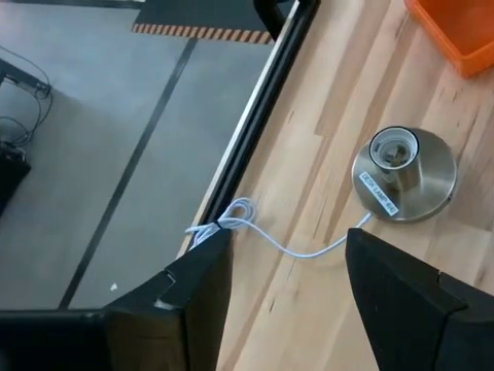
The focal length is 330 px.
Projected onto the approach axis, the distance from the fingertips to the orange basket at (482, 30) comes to 28.9 centimeters.
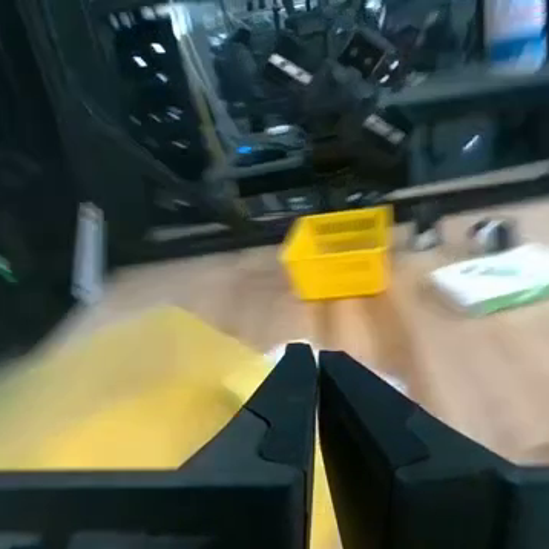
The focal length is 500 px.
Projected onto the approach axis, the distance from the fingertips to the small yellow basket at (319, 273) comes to 41.7 centimeters.
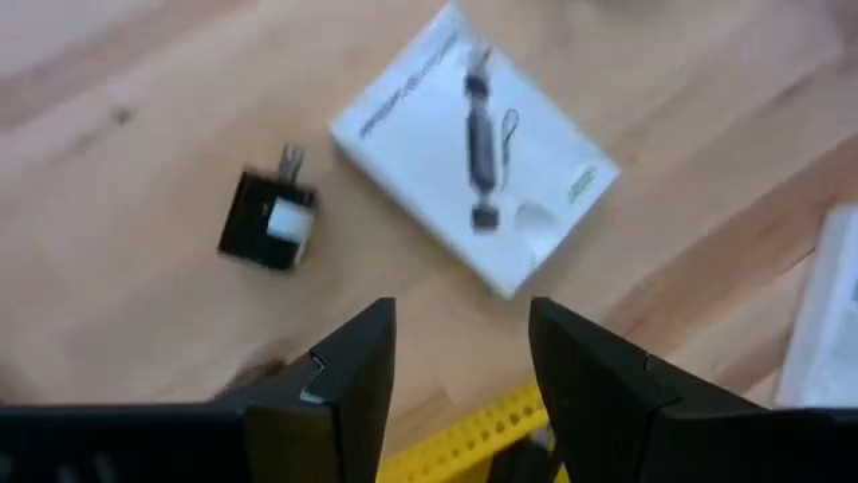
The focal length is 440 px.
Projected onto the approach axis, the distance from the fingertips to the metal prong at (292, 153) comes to 11.8 centimeters.
